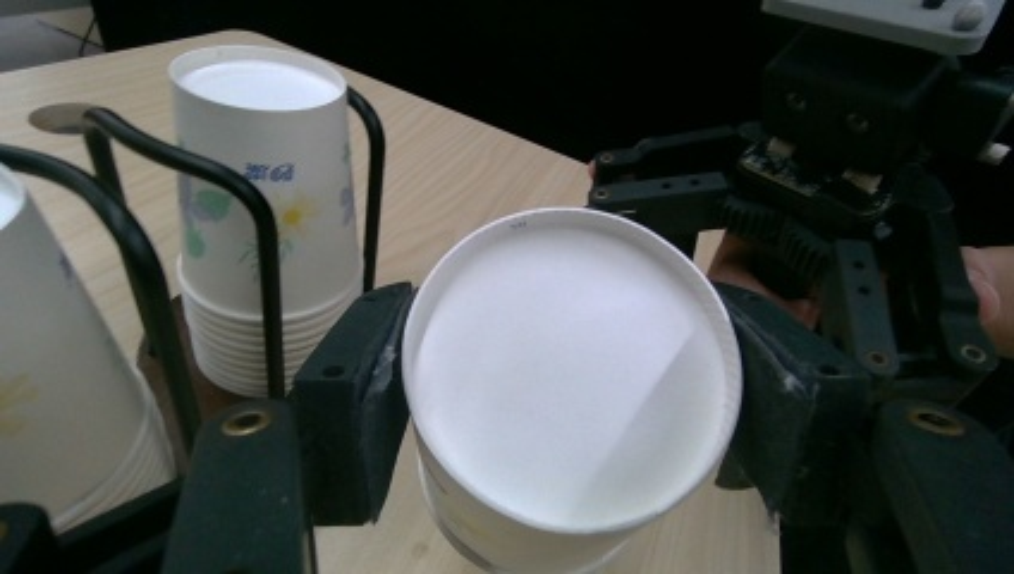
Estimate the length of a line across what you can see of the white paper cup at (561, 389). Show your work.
True span ~ 4.9 cm
Edges: (413, 415), (738, 360)
Span in pixels = sqrt((738 - 413)**2 + (415 - 360)**2) = 330 px
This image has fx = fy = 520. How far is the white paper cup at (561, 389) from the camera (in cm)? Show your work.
Depth = focal length * true span / span in pixels = 520 * 4.9 / 330 = 7.7 cm
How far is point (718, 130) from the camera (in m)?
0.198
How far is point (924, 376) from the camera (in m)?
0.133
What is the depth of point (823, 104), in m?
0.154
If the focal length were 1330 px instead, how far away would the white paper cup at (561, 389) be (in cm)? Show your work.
Depth = focal length * true span / span in pixels = 1330 * 4.9 / 330 = 19.7 cm
